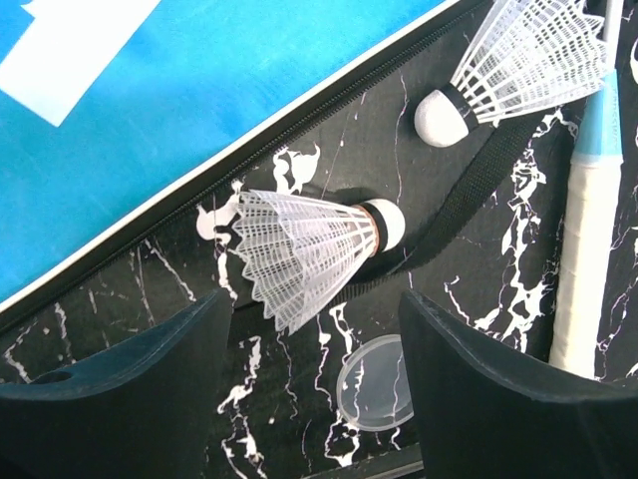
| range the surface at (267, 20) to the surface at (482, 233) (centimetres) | 17 |
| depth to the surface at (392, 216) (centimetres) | 21 |
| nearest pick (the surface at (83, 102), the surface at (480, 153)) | surface at (83, 102) |
